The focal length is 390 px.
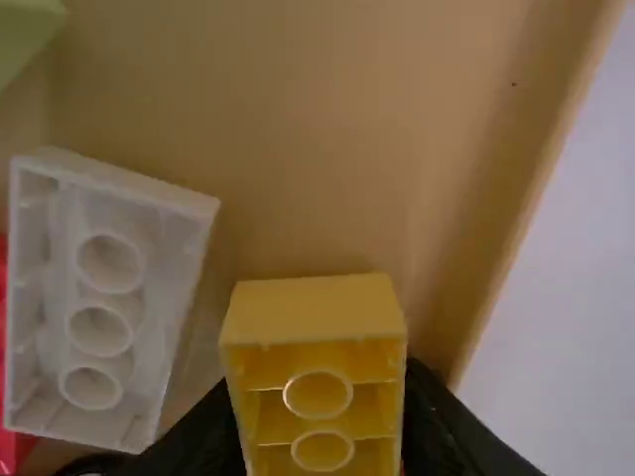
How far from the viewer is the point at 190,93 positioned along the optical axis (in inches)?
2.76

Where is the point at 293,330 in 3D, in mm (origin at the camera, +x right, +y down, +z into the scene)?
(-6, 15, 67)

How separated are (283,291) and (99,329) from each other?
1.55 inches

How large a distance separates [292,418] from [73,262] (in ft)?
0.165

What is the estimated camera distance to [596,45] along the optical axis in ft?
0.224

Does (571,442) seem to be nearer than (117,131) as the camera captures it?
No

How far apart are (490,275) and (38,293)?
0.312 feet

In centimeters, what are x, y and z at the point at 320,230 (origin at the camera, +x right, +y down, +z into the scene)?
(-0.1, -0.2, 8.3)

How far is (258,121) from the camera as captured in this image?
7.3 cm

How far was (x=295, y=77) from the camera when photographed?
2.74 inches

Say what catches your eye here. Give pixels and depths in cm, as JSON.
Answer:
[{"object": "yellow Lego block", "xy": [316, 310], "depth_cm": 7.2}, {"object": "white Lego brick", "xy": [107, 298], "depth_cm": 7.6}]

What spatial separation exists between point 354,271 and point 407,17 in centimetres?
5.0

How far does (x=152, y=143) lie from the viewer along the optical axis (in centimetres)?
7.4

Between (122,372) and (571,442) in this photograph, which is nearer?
(122,372)

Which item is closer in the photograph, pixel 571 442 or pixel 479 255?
pixel 479 255

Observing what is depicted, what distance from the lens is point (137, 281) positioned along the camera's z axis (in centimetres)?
7.3

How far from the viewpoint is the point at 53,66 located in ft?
0.222

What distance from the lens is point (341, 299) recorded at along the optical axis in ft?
0.245
